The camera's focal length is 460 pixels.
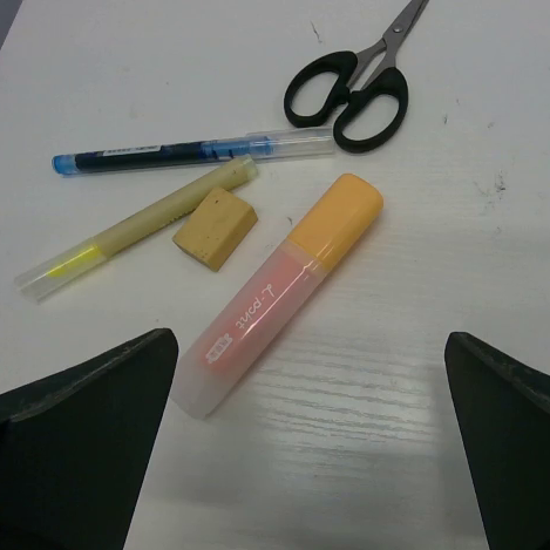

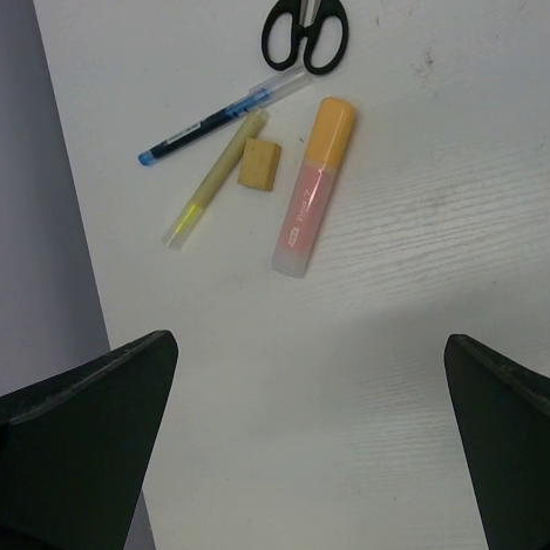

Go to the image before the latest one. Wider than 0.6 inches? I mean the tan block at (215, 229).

Yes

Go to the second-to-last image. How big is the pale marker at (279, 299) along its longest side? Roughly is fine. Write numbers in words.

Five inches

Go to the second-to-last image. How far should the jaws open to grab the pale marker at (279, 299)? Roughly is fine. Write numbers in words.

One inch

